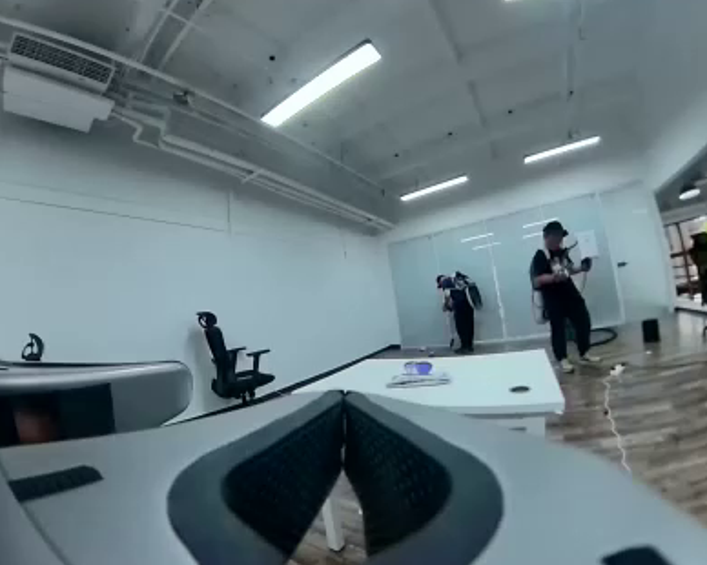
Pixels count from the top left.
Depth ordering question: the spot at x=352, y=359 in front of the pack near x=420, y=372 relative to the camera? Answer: nope
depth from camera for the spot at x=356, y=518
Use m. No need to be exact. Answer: Roughly 1.23 meters.
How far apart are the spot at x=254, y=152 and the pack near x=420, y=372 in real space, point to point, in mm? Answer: ~3457 millimeters
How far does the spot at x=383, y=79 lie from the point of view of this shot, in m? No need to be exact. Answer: Estimated at 2.84 meters.
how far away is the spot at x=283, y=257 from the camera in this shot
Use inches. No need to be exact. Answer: I'd estimate 147 inches.
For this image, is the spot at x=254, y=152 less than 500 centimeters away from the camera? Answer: yep
